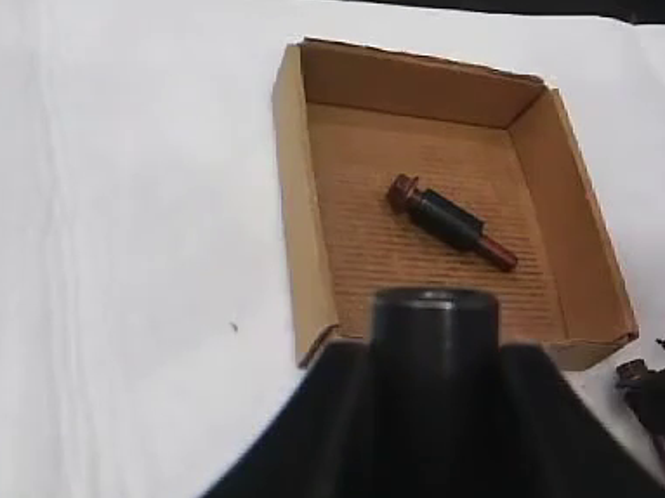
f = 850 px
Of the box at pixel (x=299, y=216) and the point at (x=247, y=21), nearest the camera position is the box at pixel (x=299, y=216).
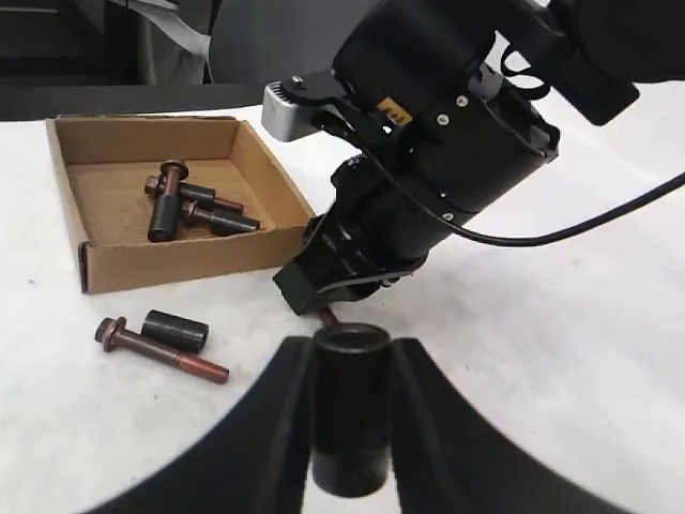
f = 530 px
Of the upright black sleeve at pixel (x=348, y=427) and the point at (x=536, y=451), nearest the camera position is the upright black sleeve at pixel (x=348, y=427).
